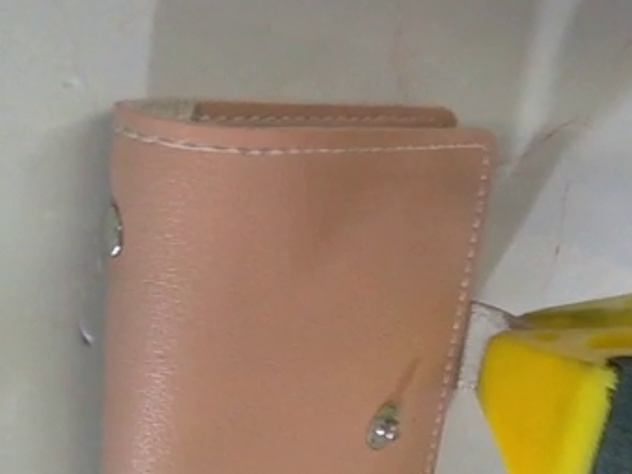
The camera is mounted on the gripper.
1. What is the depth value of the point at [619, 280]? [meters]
0.227 m
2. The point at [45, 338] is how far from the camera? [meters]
0.102 m
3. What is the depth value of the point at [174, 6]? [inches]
4.0 in
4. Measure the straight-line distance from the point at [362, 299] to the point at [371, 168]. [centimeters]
2.1 cm
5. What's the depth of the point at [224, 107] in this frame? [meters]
0.112 m
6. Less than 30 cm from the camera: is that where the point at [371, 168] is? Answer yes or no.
yes
